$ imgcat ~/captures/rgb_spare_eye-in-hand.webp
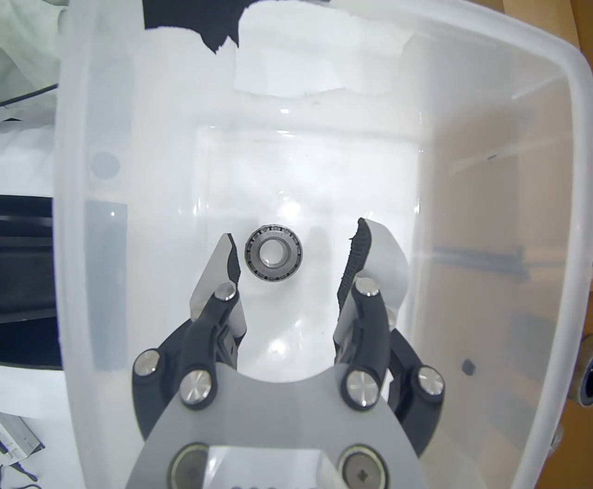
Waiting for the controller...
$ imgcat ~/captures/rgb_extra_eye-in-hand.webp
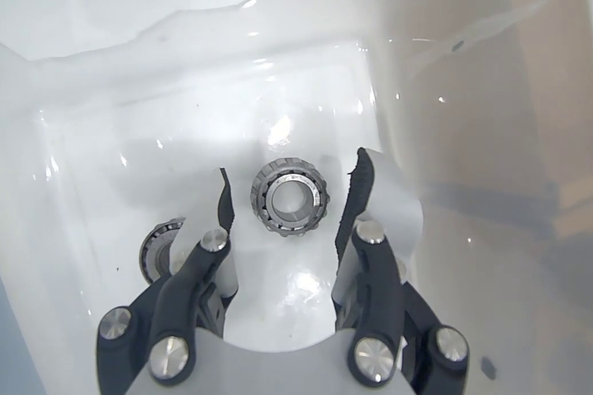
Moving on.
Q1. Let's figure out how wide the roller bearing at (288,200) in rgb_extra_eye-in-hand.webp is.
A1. 3.5 centimeters

